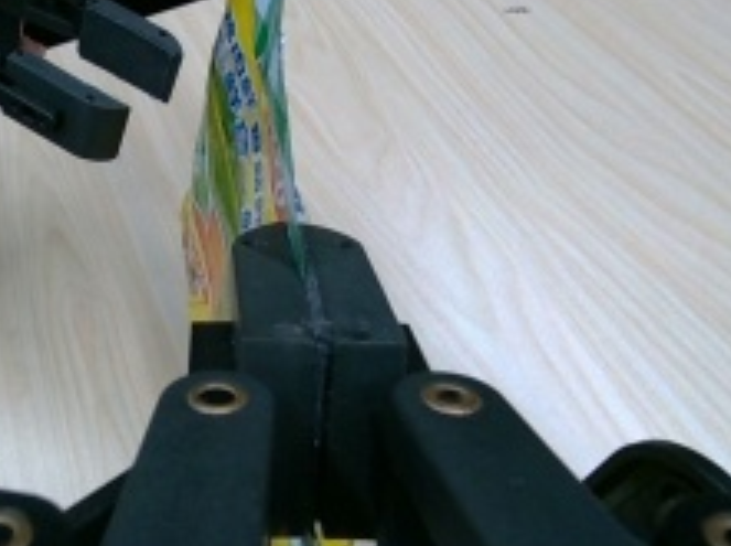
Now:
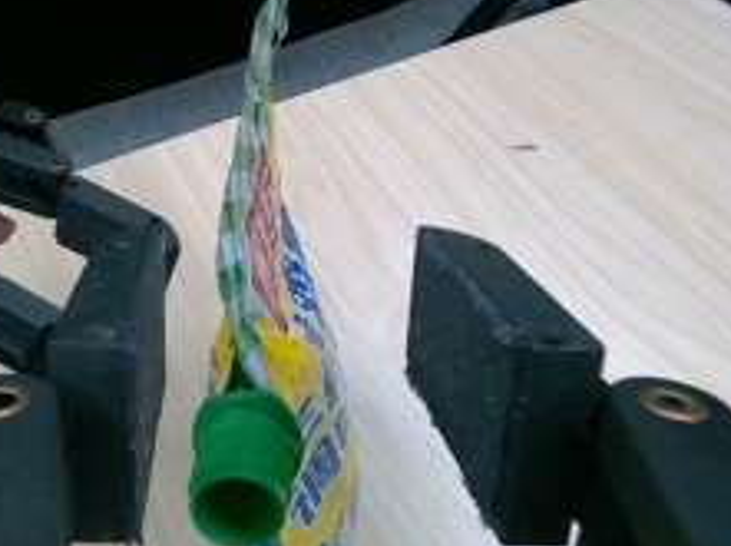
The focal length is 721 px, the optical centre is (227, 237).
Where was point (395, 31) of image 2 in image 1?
out of view
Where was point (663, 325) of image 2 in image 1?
[633, 158]
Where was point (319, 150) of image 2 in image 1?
[319, 14]
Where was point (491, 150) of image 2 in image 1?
[484, 12]
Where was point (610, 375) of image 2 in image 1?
[577, 199]
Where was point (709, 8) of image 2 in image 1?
out of view
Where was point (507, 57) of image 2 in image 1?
out of view
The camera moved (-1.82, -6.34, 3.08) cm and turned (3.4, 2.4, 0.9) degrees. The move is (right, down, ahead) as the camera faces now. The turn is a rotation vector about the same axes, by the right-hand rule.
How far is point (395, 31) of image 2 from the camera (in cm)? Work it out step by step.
In image 1: out of view, so can't triangulate
Depth by eye ≈ 141.6 cm
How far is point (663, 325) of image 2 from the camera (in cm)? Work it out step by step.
In image 1: (633, 158)
Lens distortion: small
Corrected for the turn = (633, 158) rotated by (-3.4, -2.4, -0.9) degrees = (591, 196)
Shift in y = 196 - 325 = -129 px
Pixels from centre = 196 - 237 = -41 px
Depth = (focal length × move down - pixels from centre × move ahead) / shift = (721 × (-6.34) - (-41) × 3.08) / (-129) = (-4571.14 - (-126.28)) / (-129) = -4444.86 / (-129) = 34.5 cm
